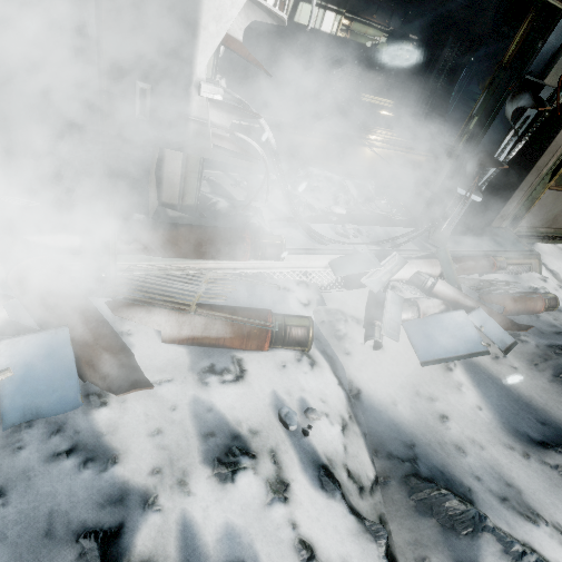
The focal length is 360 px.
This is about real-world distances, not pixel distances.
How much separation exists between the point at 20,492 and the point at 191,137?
2485 mm

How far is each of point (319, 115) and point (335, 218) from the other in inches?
268

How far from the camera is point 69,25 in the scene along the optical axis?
258 centimetres

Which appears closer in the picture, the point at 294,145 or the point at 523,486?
the point at 523,486

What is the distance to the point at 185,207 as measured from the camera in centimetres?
376

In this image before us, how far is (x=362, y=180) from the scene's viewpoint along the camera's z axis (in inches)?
217

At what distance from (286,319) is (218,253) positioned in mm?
928

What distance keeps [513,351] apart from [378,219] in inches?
90.9

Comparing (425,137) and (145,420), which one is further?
(425,137)

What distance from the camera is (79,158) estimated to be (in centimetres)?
318

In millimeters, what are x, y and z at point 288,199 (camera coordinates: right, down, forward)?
(80, -787, 3472)

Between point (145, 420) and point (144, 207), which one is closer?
point (145, 420)

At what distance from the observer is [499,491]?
264cm

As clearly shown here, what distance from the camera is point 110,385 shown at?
225 cm

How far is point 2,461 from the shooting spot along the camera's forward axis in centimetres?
188

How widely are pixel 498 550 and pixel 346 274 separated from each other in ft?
8.04

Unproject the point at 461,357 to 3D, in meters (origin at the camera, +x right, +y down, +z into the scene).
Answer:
(1.77, 0.75, 3.43)

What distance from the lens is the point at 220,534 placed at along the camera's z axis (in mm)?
1732

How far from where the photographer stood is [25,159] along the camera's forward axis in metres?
3.08

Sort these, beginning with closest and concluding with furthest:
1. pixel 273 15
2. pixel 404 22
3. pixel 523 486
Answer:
pixel 273 15, pixel 523 486, pixel 404 22

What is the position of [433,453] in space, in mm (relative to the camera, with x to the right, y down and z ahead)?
(1223, 1382, 2800)

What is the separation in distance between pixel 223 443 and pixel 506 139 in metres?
4.42

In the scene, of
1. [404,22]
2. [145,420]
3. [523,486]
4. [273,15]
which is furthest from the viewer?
[404,22]
